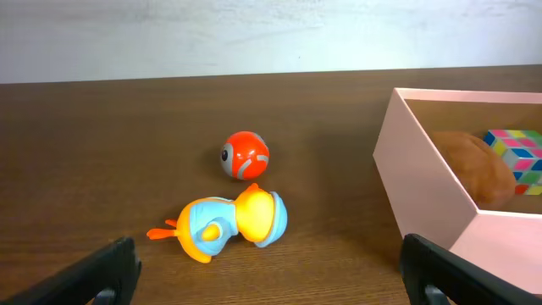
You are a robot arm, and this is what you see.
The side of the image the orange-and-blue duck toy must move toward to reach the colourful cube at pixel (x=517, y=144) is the right.
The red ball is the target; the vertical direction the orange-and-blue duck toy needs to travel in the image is up.
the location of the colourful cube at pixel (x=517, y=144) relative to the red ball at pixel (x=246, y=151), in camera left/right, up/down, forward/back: 307 mm to the right, 8 mm up and 3 mm back
